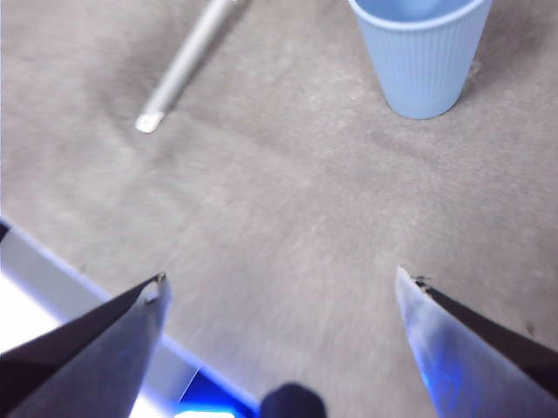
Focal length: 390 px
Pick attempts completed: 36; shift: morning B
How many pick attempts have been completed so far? So far, 36 pick attempts have been completed.
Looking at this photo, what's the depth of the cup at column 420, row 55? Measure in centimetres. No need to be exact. The camera is 22 cm from the cup at column 420, row 55.
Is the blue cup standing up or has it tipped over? The blue cup is standing upright.
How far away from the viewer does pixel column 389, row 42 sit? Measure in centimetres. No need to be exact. Approximately 23 cm.
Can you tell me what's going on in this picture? A gripper's two fingers reach in over a grey surface that holds a light blue cup and a thin, silvery stick-like object, with a bright blue glow at the bottom edge.
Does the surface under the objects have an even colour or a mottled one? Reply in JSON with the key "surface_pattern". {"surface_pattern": "mottled"}
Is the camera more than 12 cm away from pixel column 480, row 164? Yep.
